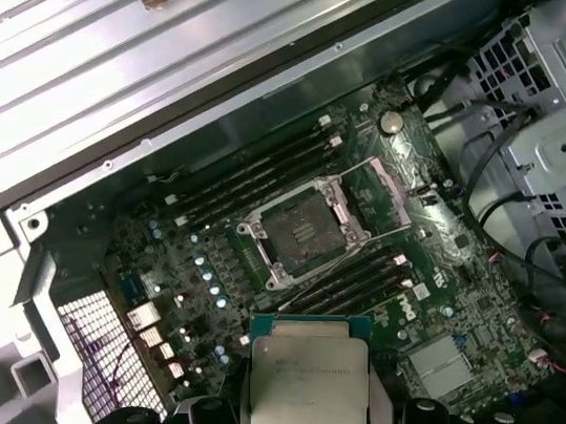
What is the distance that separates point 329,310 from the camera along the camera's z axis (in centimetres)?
36.6

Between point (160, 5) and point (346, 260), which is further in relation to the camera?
point (160, 5)

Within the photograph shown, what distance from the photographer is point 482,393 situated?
366 millimetres

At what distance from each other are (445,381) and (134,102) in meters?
0.377

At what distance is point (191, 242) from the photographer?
36.5 centimetres

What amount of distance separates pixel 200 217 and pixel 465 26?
0.280 metres

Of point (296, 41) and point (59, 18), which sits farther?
point (59, 18)

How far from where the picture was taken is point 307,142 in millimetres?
367

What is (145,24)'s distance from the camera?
0.393 metres

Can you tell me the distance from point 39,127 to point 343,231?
0.300 m

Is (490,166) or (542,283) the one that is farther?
(490,166)

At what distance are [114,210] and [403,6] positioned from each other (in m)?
0.265

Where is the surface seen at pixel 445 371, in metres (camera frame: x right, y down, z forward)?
(0.141, 0.138, 0.357)

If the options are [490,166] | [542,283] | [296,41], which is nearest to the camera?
[296,41]

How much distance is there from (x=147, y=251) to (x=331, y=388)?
0.258 meters

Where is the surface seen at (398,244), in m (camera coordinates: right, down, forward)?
(0.103, 0.029, 0.370)

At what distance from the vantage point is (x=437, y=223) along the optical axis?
0.370m

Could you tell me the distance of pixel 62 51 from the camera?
1.287ft

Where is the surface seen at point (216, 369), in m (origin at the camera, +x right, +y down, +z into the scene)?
(-0.058, 0.140, 0.367)

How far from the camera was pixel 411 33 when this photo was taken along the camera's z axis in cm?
26.1

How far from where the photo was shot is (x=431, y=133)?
37.2cm

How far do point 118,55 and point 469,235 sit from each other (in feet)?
1.201

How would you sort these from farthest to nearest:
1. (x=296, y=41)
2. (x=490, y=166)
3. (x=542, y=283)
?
(x=490, y=166)
(x=542, y=283)
(x=296, y=41)
